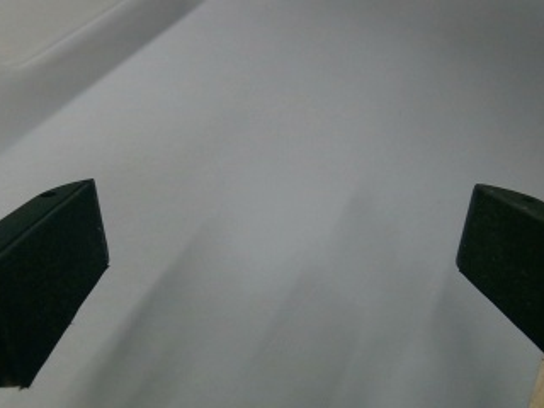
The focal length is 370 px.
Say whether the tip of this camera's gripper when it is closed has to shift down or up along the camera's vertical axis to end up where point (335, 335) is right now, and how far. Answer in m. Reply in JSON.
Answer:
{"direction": "down", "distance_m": 0.040}

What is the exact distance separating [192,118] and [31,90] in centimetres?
7.7

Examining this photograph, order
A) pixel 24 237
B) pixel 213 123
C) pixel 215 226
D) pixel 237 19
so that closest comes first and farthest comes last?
pixel 24 237
pixel 215 226
pixel 213 123
pixel 237 19

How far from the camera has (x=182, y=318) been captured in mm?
118

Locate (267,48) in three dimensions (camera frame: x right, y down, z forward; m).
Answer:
(-0.002, -0.080, 0.190)

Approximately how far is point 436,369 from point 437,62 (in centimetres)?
15.0

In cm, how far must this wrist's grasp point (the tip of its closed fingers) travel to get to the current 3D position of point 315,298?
3.4

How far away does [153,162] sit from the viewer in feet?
0.490

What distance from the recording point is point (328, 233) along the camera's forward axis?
0.138 meters

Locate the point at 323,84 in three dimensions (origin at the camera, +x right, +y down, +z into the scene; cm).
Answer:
(2.5, -5.8, 17.9)

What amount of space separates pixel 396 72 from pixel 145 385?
6.87 inches

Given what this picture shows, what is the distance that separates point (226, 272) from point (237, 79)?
3.85 inches

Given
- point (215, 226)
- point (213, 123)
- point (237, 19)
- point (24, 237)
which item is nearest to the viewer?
point (24, 237)

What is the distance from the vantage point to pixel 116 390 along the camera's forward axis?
0.106m

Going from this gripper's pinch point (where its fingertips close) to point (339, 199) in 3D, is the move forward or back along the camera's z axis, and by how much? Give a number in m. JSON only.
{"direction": "forward", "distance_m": 0.034}

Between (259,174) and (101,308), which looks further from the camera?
(259,174)

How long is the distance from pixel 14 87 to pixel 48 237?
13.9 centimetres

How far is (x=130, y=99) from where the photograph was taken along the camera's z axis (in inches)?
6.55

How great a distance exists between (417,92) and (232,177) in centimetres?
10.1

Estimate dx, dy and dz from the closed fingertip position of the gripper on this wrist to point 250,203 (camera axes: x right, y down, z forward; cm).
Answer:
(-1.4, -0.2, 3.1)

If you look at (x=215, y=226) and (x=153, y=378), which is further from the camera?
(x=215, y=226)

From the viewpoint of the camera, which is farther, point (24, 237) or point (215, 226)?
point (215, 226)

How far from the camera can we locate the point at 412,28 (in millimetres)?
205

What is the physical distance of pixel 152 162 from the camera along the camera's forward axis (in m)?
0.149

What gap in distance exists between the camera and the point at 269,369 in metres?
0.112

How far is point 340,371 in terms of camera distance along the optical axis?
11.4 cm

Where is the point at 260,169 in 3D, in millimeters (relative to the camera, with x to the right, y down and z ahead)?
(-5, -14, 151)
